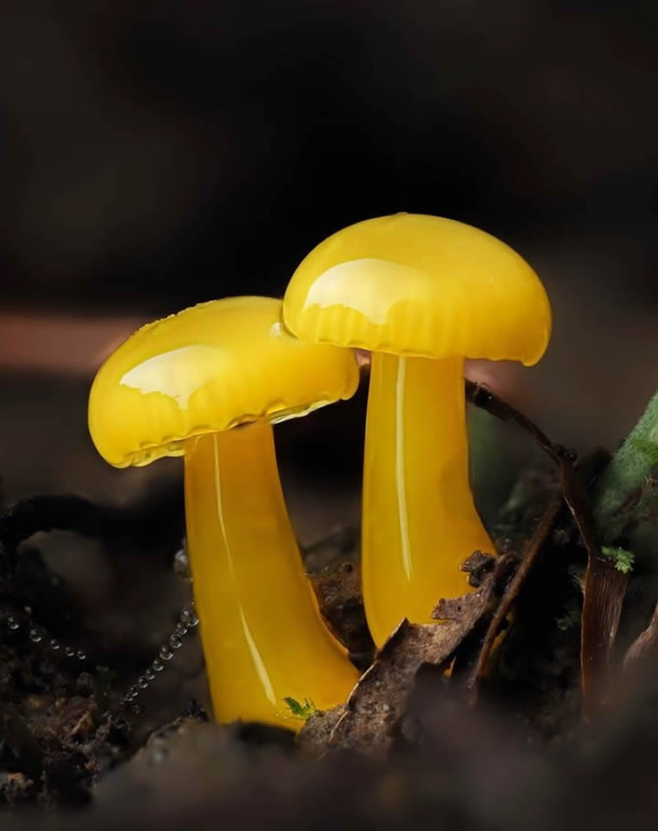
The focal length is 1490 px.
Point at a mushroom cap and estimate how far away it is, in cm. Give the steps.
Location: (209, 379)
Endpoints: (89, 409), (350, 351)
Apparent span = sqrt((350 - 89)^2 + (409 - 351)^2) = 267 px
Actual span ≈ 1.8 cm
Depth = focal length * actual span / apparent span = 1490 * 1.8 / 267 = 10.0 cm
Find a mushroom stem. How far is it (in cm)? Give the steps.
Location: (255, 584)
Endpoints: (218, 434), (293, 729)
Apparent span = sqrt((293 - 218)^2 + (729 - 434)^2) = 304 px
Actual span ≈ 2.3 cm
Depth = focal length * actual span / apparent span = 1490 * 2.3 / 304 = 11.3 cm
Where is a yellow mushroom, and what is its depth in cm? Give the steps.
Location: (232, 487)
Endpoints: (195, 308), (289, 726)
Apparent span = sqrt((289 - 195)^2 + (726 - 308)^2) = 428 px
Actual span ≈ 3.2 cm
Depth = focal length * actual span / apparent span = 1490 * 3.2 / 428 = 11.1 cm
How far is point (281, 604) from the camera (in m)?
0.111
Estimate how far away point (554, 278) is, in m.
0.142
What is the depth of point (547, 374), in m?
0.145
